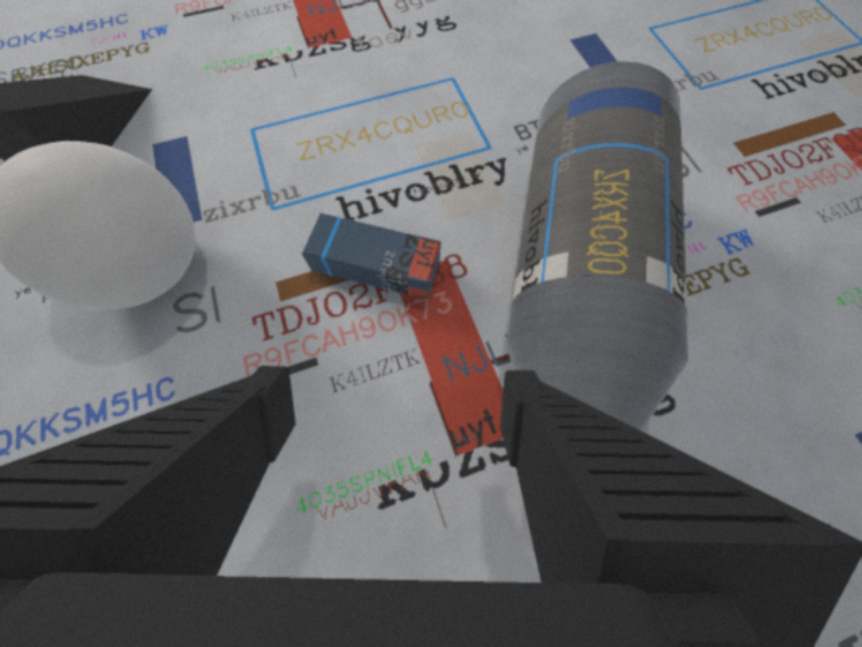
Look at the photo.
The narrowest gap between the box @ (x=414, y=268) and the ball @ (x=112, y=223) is 4.7cm.
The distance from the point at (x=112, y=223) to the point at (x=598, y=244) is 17.0cm.
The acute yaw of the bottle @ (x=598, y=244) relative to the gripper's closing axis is 79°.
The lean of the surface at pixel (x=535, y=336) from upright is 30°.
